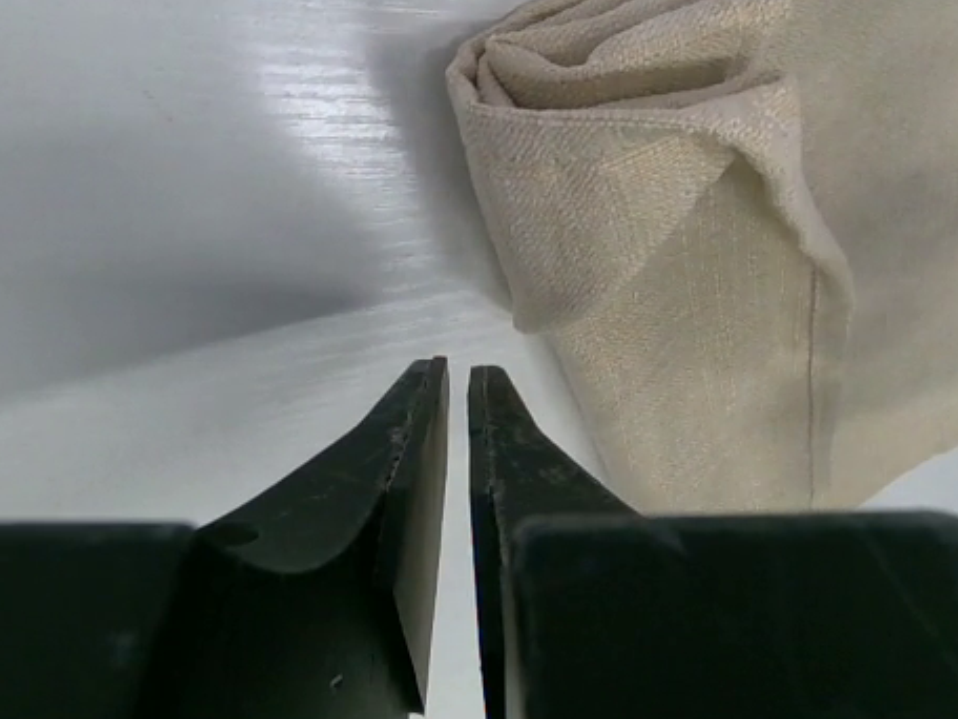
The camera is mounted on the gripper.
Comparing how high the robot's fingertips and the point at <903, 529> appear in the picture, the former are higher.
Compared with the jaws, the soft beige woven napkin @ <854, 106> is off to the right.
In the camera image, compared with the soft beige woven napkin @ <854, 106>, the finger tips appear lower.
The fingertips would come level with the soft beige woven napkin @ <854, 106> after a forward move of 2.9 inches.
